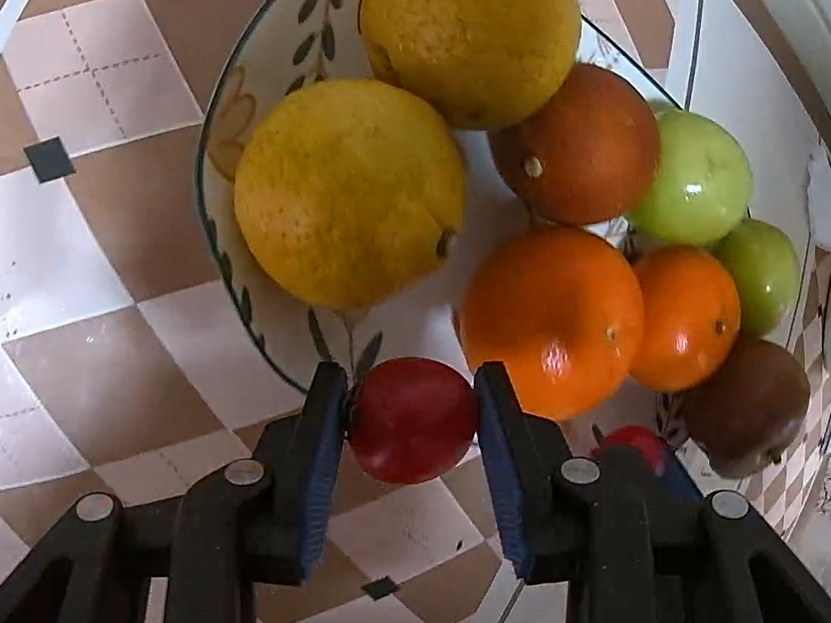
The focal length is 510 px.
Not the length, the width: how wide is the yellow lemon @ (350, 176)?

5.3 cm

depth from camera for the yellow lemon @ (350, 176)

10.2 cm

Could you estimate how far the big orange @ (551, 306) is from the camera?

14.1 cm

